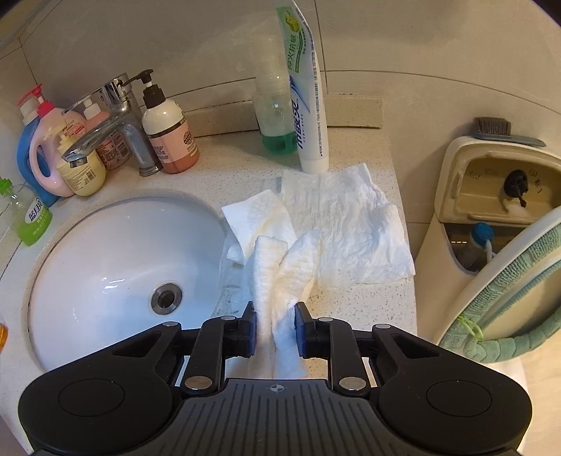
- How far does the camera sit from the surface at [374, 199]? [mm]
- 240 millimetres
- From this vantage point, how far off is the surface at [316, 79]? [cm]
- 19.4 centimetres
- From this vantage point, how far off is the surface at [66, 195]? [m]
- 0.377 metres
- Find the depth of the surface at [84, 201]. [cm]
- 36.3 centimetres
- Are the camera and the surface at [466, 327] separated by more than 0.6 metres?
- no
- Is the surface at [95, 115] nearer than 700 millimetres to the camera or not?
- yes
